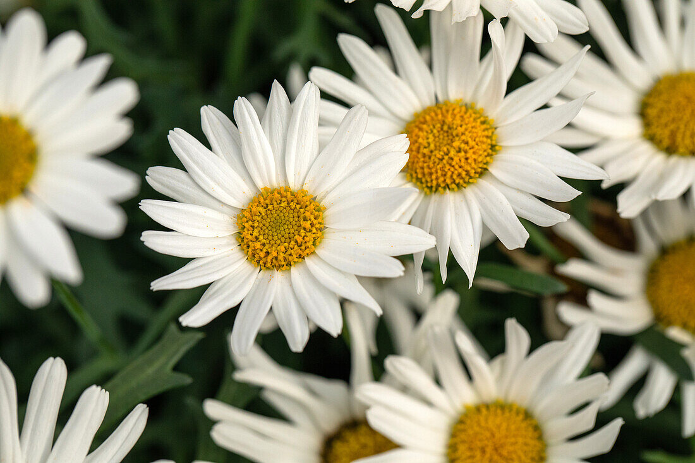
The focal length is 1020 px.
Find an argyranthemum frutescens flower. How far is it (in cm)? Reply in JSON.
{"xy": [464, 130], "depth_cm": 17.1}
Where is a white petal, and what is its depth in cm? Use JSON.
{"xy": [301, 136], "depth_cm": 16.1}
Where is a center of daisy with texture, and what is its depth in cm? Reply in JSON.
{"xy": [496, 436], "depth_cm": 17.9}
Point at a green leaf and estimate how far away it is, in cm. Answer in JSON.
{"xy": [150, 374], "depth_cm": 17.5}
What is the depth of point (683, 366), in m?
0.193
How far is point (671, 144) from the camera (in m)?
0.189
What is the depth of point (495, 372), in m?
0.185
